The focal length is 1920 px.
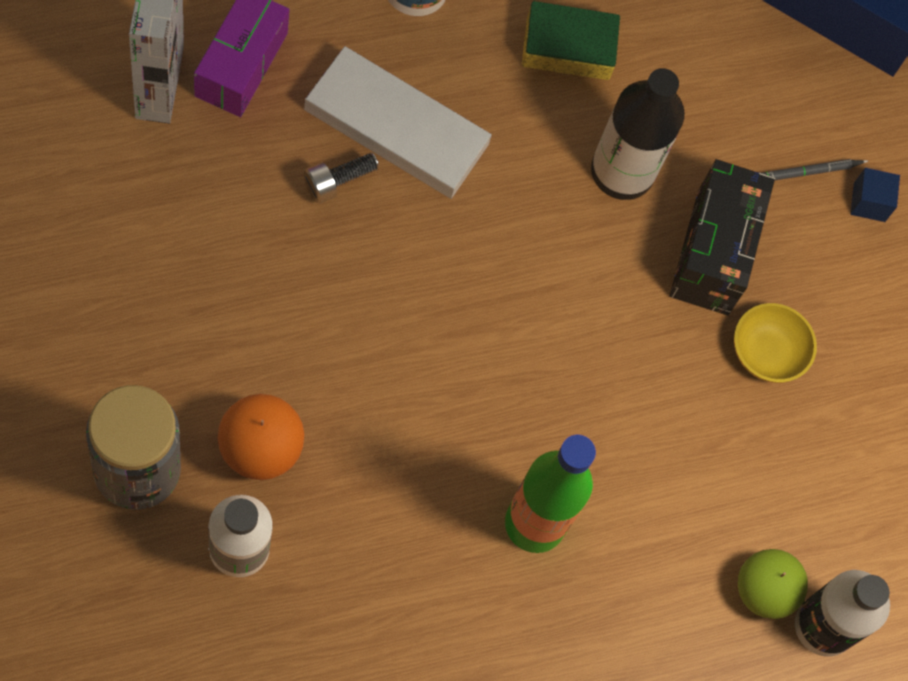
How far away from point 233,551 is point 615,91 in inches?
25.98

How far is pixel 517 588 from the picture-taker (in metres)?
1.830

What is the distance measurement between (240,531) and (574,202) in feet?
1.715

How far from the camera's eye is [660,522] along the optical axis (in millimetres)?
1870

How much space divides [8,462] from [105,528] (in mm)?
112

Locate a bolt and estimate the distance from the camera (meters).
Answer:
(332, 177), 1.929 meters

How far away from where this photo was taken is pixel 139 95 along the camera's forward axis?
6.254ft

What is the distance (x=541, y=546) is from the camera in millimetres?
1822

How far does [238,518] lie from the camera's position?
170.3 cm

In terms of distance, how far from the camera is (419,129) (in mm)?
1962

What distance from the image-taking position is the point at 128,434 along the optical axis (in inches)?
66.80

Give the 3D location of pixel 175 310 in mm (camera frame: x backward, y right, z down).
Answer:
(-1888, -274, -29)

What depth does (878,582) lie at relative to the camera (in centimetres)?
172.3

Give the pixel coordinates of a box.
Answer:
[722,238]

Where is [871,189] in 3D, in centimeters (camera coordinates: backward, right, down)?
(-198.5, 43.0, -15.6)

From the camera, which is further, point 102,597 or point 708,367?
point 708,367

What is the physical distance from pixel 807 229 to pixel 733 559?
0.368 metres

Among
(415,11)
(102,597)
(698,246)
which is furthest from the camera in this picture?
(415,11)

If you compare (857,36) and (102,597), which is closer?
(102,597)
